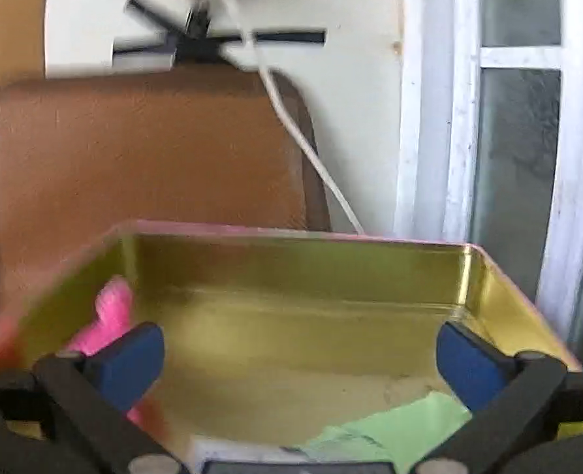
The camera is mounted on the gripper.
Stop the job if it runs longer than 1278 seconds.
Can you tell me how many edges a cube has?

A cube has twelve edges.

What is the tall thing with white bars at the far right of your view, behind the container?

A white-framed window or door

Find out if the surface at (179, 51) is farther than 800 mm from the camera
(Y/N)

N

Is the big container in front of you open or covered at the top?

Open at the top

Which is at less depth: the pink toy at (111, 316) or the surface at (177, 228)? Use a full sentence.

Between the pink toy at (111, 316) and the surface at (177, 228), the lens is nearest to the pink toy at (111, 316).

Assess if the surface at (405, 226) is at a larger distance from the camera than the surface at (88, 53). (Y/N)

Y

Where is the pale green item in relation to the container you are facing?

The pale green item is inside the container.

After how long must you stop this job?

1278 seconds

